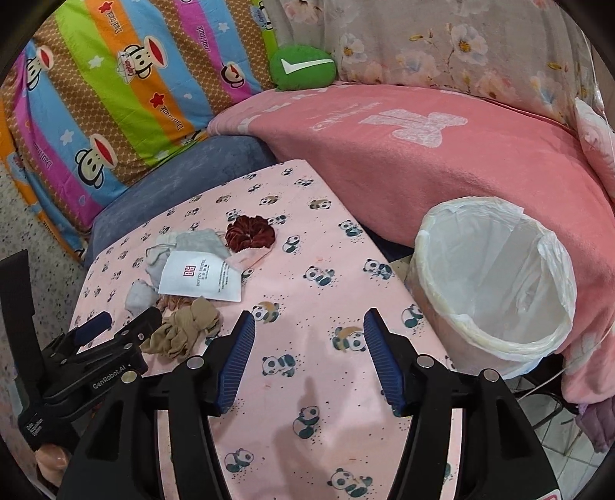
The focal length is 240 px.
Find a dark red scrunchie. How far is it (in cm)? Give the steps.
Location: (248, 231)
Edges: (225, 235), (273, 228)
Apparent size = √((273 − 225)² + (235 − 228)²) = 49 px
Physical size ≈ 7.0 cm
Distance from the camera = focal length × physical size ÷ apparent size = 240 × 7.0 ÷ 49 = 34.3 cm
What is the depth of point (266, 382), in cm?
20.7
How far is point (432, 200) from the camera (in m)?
0.390
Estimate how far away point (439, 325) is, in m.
0.207
